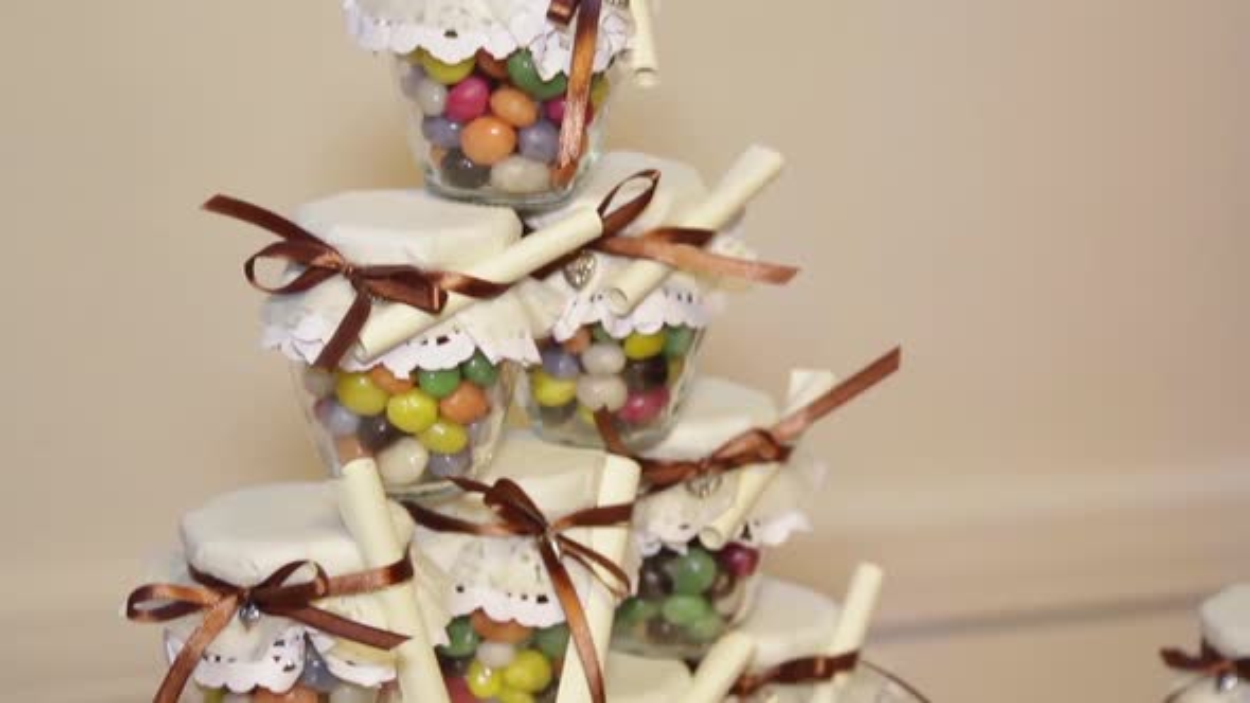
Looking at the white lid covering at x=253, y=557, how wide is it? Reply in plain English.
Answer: The true width of the white lid covering at x=253, y=557 is 2.8 inches.
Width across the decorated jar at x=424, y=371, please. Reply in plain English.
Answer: The decorated jar at x=424, y=371 is approximately 2.9 inches in width.
